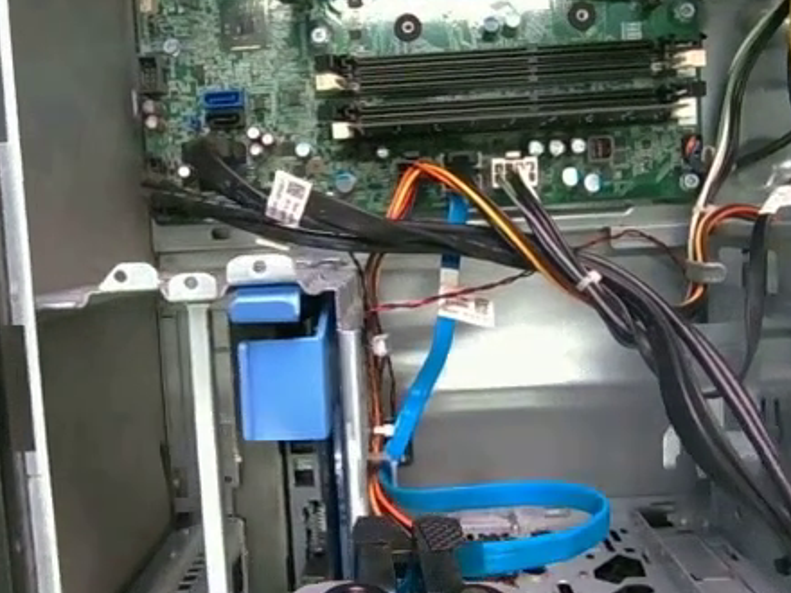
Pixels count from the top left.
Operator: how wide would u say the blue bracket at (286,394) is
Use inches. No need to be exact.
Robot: 1 inch
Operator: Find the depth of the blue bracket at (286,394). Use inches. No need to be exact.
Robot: 7 inches
